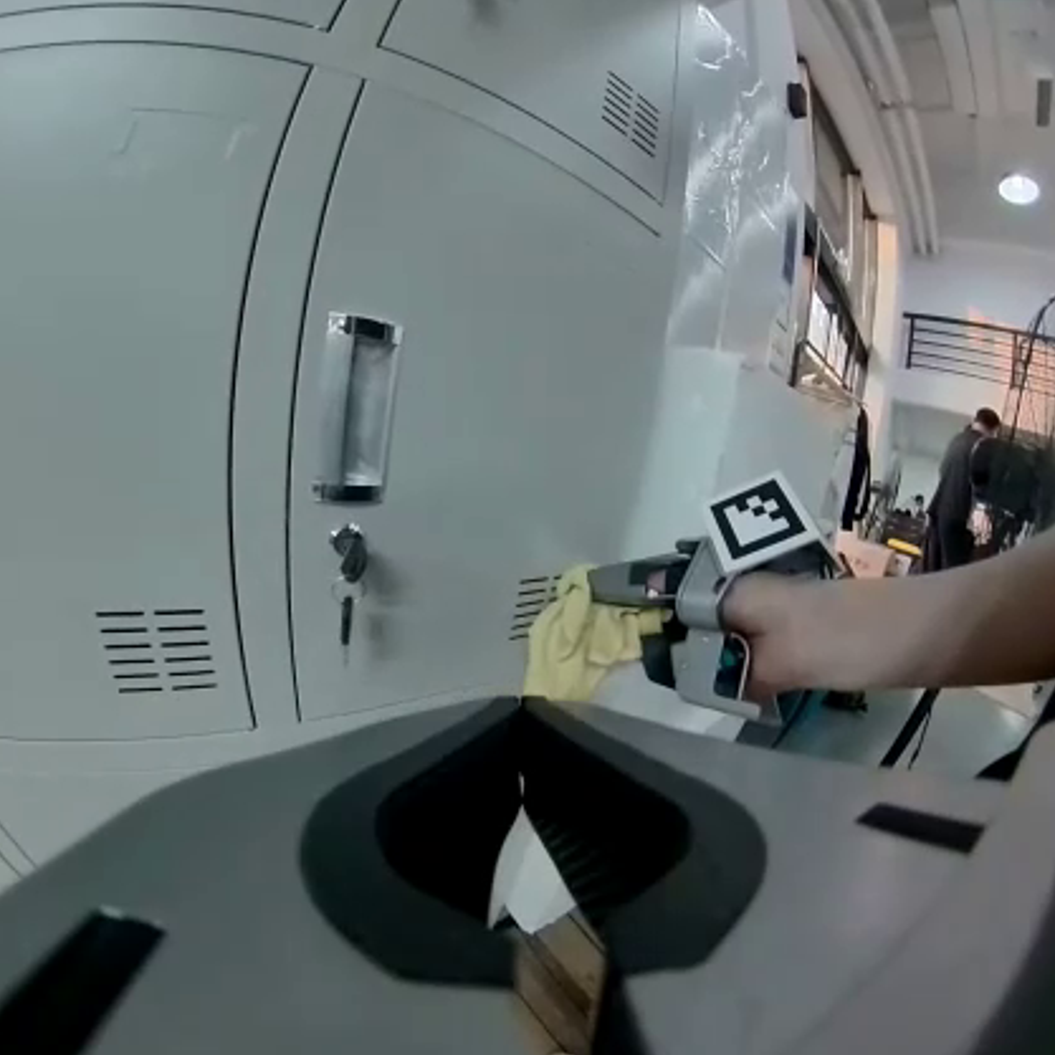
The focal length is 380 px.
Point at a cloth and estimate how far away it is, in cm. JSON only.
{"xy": [580, 638], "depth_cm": 31.2}
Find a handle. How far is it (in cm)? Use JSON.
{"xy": [360, 345], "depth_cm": 19.4}
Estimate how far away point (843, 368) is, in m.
2.978
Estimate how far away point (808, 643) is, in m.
0.190
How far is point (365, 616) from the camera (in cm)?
24.3
